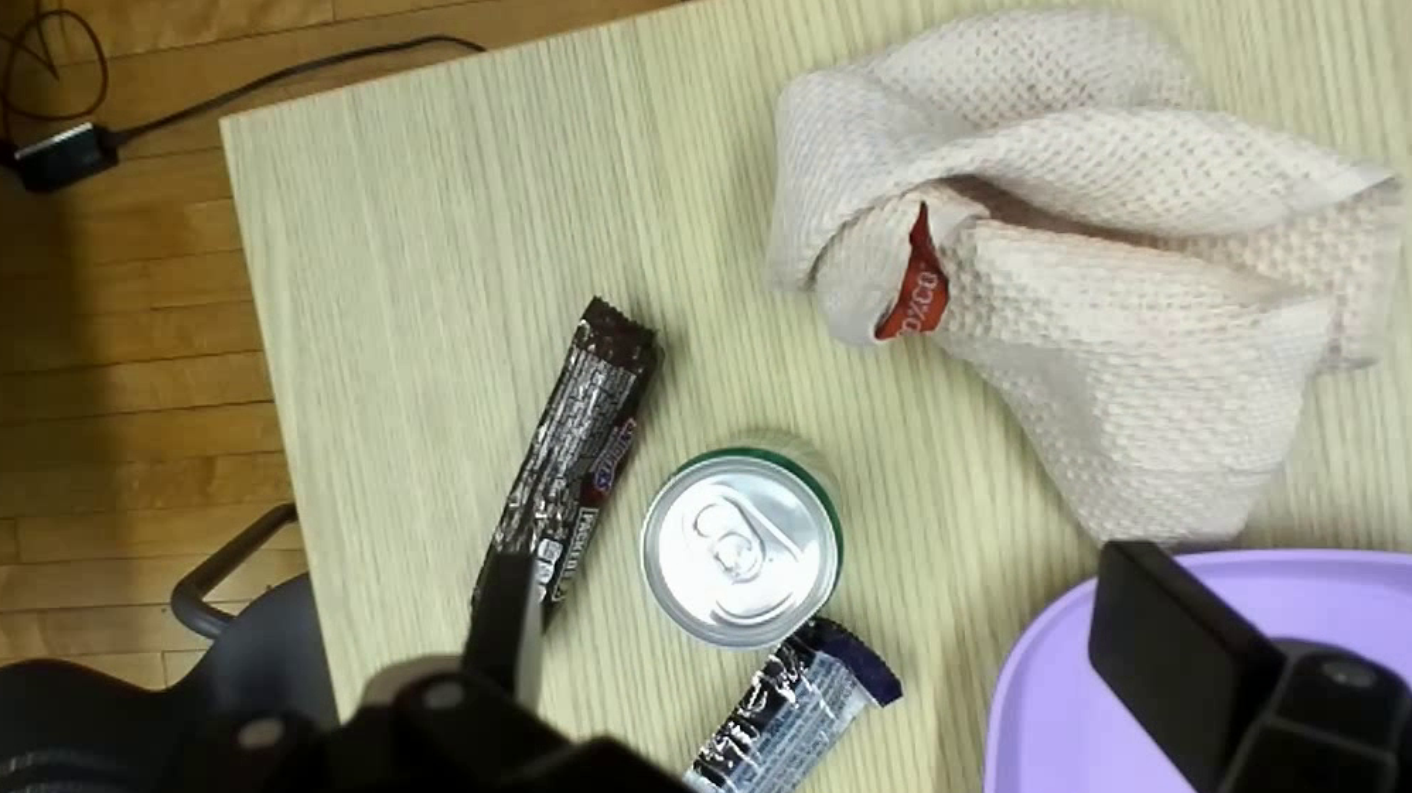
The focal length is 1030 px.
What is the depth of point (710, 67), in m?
0.37
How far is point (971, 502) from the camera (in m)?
0.37
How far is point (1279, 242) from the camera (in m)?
0.30
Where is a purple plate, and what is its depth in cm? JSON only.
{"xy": [1409, 608], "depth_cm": 34.7}
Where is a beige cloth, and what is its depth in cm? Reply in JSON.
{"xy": [1170, 245], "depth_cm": 31.0}
